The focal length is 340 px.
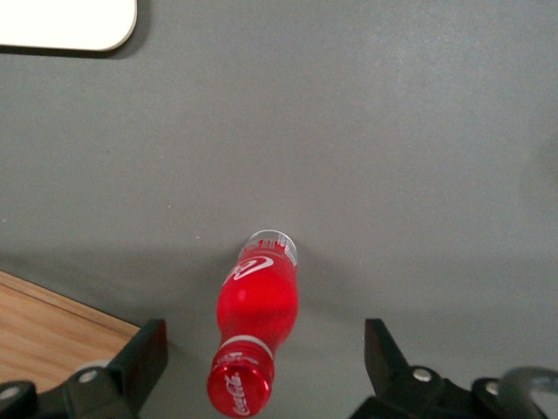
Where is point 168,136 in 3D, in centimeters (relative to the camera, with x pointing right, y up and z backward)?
(-10.5, 6.7, -30.7)

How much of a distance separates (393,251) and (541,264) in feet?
0.49

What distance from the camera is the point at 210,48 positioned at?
29.3 centimetres

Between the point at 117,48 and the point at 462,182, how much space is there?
336 millimetres

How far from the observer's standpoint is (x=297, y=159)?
0.31 m

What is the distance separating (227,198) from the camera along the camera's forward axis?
318 millimetres

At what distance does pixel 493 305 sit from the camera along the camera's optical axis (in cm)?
33.7

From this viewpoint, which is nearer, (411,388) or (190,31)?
(411,388)

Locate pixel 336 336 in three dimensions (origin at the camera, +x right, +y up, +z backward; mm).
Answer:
(55, -130, -344)

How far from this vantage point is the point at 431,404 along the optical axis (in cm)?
8.3

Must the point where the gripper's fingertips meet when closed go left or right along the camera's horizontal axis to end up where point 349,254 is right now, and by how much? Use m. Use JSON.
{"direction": "right", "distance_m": 0.074}

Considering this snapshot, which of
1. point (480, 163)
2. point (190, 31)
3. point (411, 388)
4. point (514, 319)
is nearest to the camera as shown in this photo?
point (411, 388)

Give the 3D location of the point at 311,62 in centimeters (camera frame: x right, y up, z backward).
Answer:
(2.5, 13.0, -29.5)

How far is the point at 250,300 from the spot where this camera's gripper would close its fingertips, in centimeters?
3.6

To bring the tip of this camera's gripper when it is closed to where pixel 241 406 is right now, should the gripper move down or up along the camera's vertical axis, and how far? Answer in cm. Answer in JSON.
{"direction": "down", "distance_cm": 2.9}

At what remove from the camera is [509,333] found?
1.126 ft

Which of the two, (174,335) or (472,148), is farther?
(174,335)

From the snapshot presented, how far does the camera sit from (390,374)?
0.338 ft

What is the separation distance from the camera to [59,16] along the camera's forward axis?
0.932 ft

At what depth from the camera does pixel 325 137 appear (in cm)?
30.7

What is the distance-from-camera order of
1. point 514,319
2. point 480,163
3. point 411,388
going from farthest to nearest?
1. point 514,319
2. point 480,163
3. point 411,388

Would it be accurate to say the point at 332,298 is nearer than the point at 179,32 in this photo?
No

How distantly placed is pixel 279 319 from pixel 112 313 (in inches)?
9.24

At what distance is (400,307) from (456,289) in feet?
0.19

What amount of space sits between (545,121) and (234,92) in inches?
11.17

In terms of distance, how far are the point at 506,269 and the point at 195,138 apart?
327mm

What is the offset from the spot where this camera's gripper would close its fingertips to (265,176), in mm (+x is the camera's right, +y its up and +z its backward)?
(-7, 84, -159)
